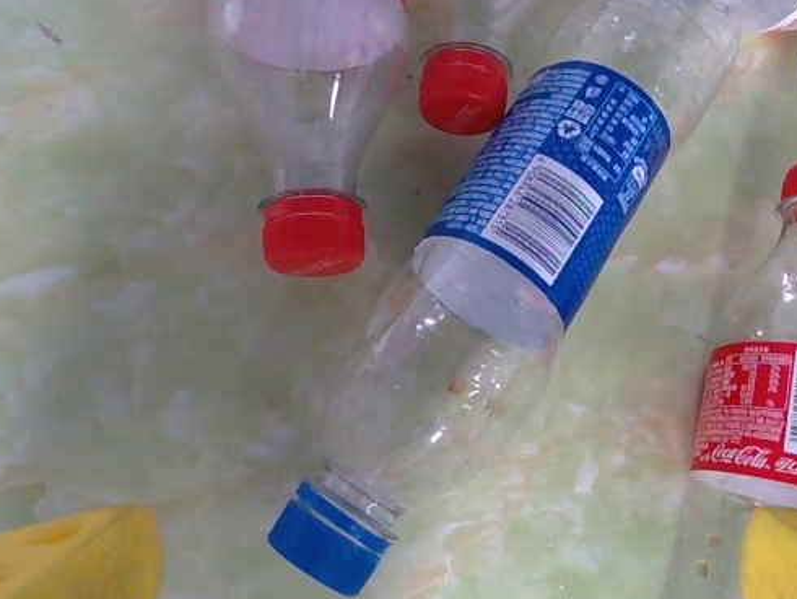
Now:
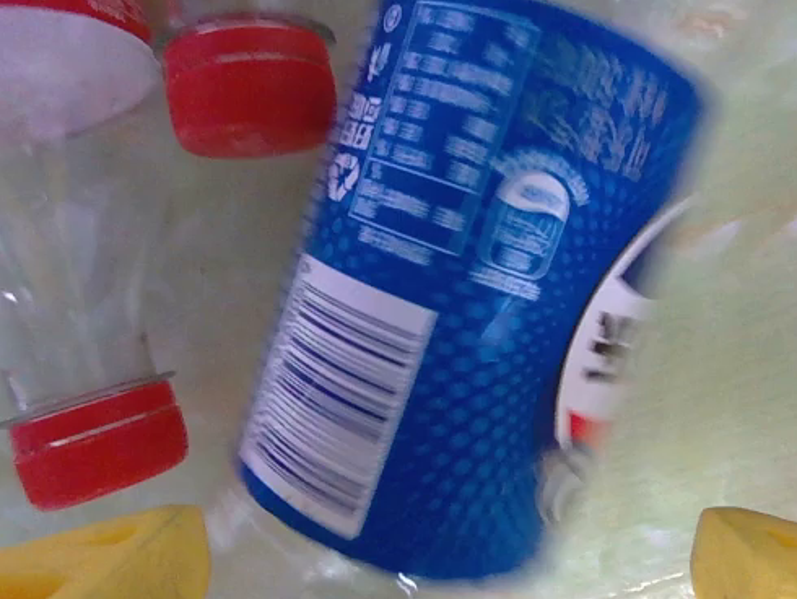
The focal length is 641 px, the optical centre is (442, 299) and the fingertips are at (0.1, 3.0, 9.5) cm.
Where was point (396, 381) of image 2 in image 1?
[584, 223]
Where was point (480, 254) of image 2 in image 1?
[623, 187]
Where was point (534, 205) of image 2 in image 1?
[637, 178]
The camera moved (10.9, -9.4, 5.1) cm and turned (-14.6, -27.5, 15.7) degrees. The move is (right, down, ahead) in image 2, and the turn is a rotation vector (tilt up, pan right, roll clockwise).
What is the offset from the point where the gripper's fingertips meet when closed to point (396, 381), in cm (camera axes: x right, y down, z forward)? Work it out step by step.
In image 1: (584, 223)
Lens distortion: small
Without the rotation = (584, 223) rotated by (14.6, 27.5, -15.7) degrees = (942, -104)
Shift in x = 942 - 396 = 546 px
Pixels from centre = 942 - 442 = 500 px
Depth = (focal length * move right - pixels from centre * move ahead) / shift = (641 * 10.9 - 500 * 5.1) / 546 = (6986.9 - 2550) / 546 = 4436.9 / 546 = 8.1 cm
Right of the camera = (x - centre x) * depth / focal length = (396 - 442) * 8.1 / 641 = -0.6 cm
Down from the camera = (y - centre y) * depth / focal length = (381 - 299) * 8.1 / 641 = 1.0 cm
From the fingertips = (right, down, depth) - fingertips = (-0.6, 1.0, 8.1) - (0.1, 3.0, 9.5) = (-0.7, -2.0, -1.4) cm
Between the fingers? no
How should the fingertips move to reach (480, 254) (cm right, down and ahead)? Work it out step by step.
In image 1: (623, 187)
Lens distortion: small
Without the rotation = (623, 187) rotated by (14.6, 27.5, -15.7) degrees = (1002, -186)
Shift in x = 1002 - 480 = 522 px
Pixels from centre = 1002 - 442 = 560 px
Depth = (focal length * move right - pixels from centre * move ahead) / shift = (641 * 10.9 - 560 * 5.1) / 522 = (6986.9 - 2856) / 522 = 4130.9 / 522 = 7.9 cm
Right of the camera = (x - centre x) * depth / focal length = (480 - 442) * 7.9 / 641 = 0.5 cm
Down from the camera = (y - centre y) * depth / focal length = (254 - 299) * 7.9 / 641 = -0.6 cm
From the fingertips = (right, down, depth) - fingertips = (0.5, -0.6, 7.9) - (0.1, 3.0, 9.5) = (0.4, -3.6, -1.6) cm
Between the fingers? no
